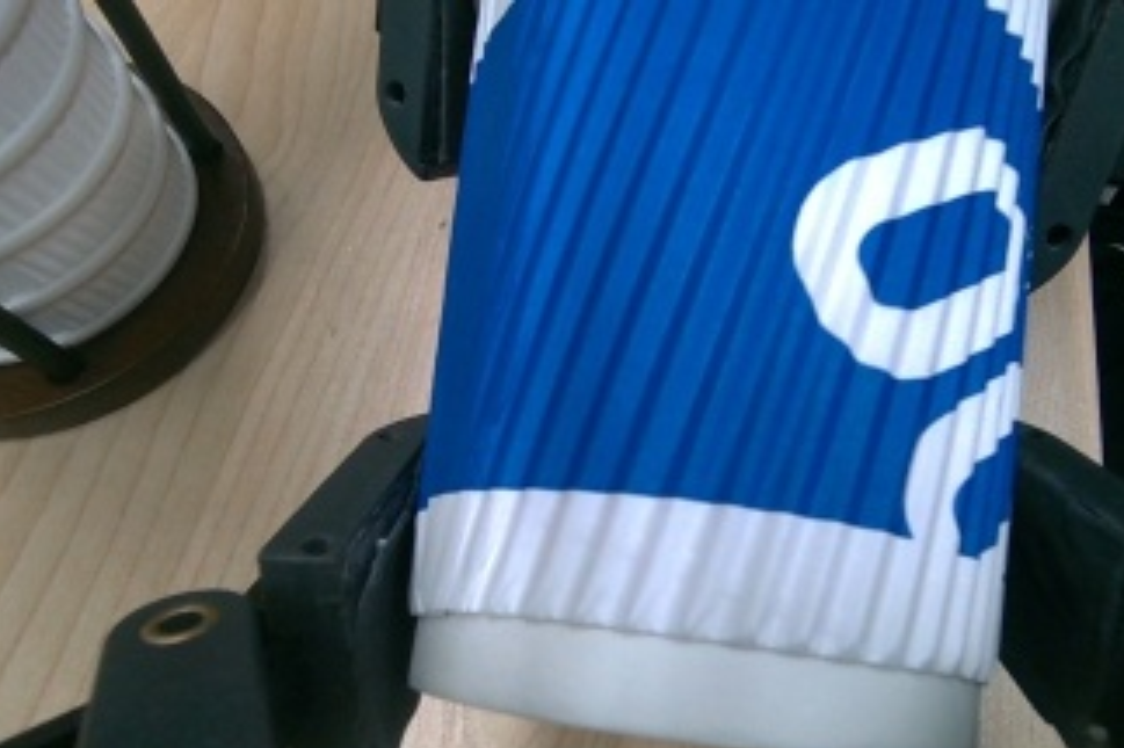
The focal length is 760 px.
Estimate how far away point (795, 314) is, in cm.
6.2
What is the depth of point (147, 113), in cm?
16.6
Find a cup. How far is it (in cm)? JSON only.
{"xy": [718, 495], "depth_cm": 6.1}
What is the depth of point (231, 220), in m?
0.18
